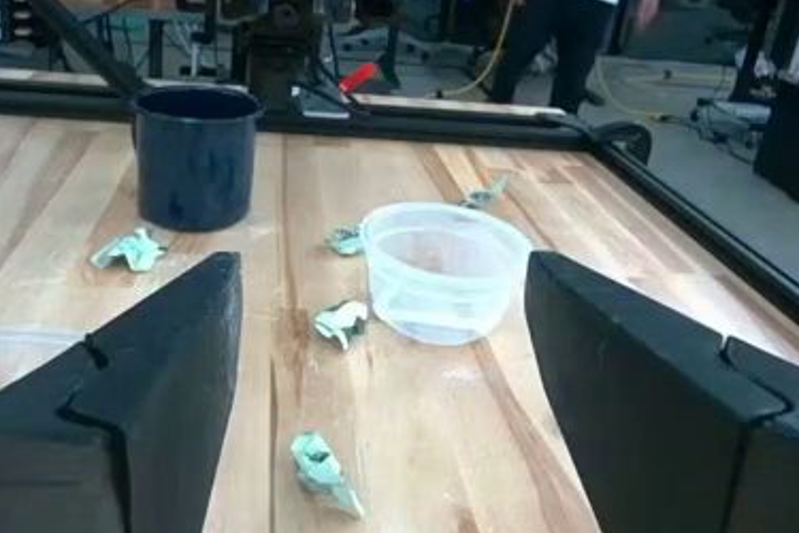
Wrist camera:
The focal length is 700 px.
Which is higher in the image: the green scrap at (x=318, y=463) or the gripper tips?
the gripper tips
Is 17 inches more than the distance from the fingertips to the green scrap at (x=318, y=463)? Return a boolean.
true
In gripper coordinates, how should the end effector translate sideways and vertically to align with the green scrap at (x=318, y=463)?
left by 0.7 inches and down by 7.2 inches
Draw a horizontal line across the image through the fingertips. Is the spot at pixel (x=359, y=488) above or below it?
below
